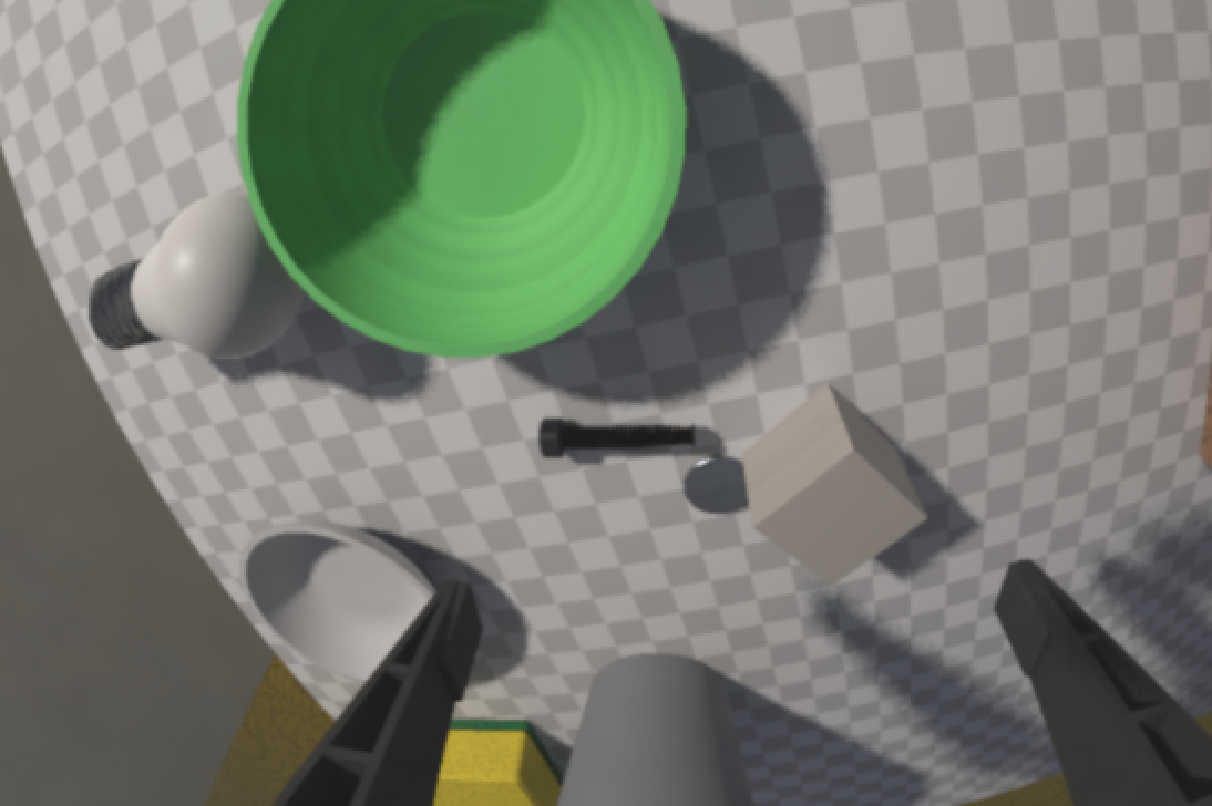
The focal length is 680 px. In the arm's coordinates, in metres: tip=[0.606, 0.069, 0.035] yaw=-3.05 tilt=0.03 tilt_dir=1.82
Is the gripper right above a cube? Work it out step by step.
Cube: at (829, 488)
Spot straight below the gripper: (720, 379)
Gap right in the image ≈ 0.027 m
Gap up in the image ≈ -0.014 m
Image right, in the arm's axes = (cos(yaw), sin(yaw)) = (cos(-3.05), sin(-3.05)) = (-0.996, -0.091)
Image up, in the arm's axes = (-sin(yaw), cos(yaw)) = (0.091, -0.996)
Move = gap right × image right + gap up × image up = 0.027 × (-0.996, -0.091) + (-0.014) × (0.091, -0.996) = (-0.028, 0.011) m
New position = tip + move = (0.606, 0.069) + (-0.028, 0.011) = (0.578, 0.080) m
Distance to move = √((-0.028)² + 0.011²) = 0.030 m
Lined up (within 0.02 m)? 0.030 ≥ 0.02, so no
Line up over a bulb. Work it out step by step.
Bulb: at (200, 286)
Spot straight below the gripper: (720, 379)
Gap right in the image ≈ -0.128 m
Gap up in the image ≈ 0.052 m
Image right, in the arm's axes = (cos(yaw), sin(yaw)) = (cos(-3.05), sin(-3.05)) = (-0.996, -0.091)
Image up, in the arm's axes = (-sin(yaw), cos(yaw)) = (0.091, -0.996)
Move = gap right × image right + gap up × image up = -0.128 × (-0.996, -0.091) + 0.052 × (0.091, -0.996) = (0.132, -0.040) m
New position = tip + move = (0.606, 0.069) + (0.132, -0.040) = (0.738, 0.029) m
Distance to move = √(0.132² + (-0.040)²) = 0.138 m
Lined up to begin with (within 0.02 m)? 0.138 ≥ 0.02, so no
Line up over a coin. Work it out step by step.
Coin: at (716, 483)
Spot straight below the gripper: (720, 379)
Gap right in the image ≈ 0.000 m
Gap up in the image ≈ -0.037 m
Image right, in the arm's axes = (cos(yaw), sin(yaw)) = (cos(-3.05), sin(-3.05)) = (-0.996, -0.091)
Image up, in the arm's axes = (-sin(yaw), cos(yaw)) = (0.091, -0.996)
Move = gap right × image right + gap up × image up = 0.000 × (-0.996, -0.091) + (-0.037) × (0.091, -0.996) = (-0.003, 0.037) m
New position = tip + move = (0.606, 0.069) + (-0.003, 0.037) = (0.603, 0.106) m
Distance to move = √((-0.003)² + 0.037²) = 0.037 m
Lined up to begin with (within 0.02 m)? 0.037 ≥ 0.02, so no
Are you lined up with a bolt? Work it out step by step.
Bolt: at (608, 435)
Spot straight below the gripper: (720, 379)
Gap right in the image ≈ -0.033 m
Gap up in the image ≈ -0.013 m
Image right, in the arm's axes = (cos(yaw), sin(yaw)) = (cos(-3.05), sin(-3.05)) = (-0.996, -0.091)
Image up, in the arm's axes = (-sin(yaw), cos(yaw)) = (0.091, -0.996)
Move = gap right × image right + gap up × image up = -0.033 × (-0.996, -0.091) + (-0.013) × (0.091, -0.996) = (0.032, 0.016) m
New position = tip + move = (0.606, 0.069) + (0.032, 0.016) = (0.638, 0.085) m
Distance to move = √(0.032² + 0.016²) = 0.036 m
Lined up (within 0.02 m)? 0.036 ≥ 0.02, so no
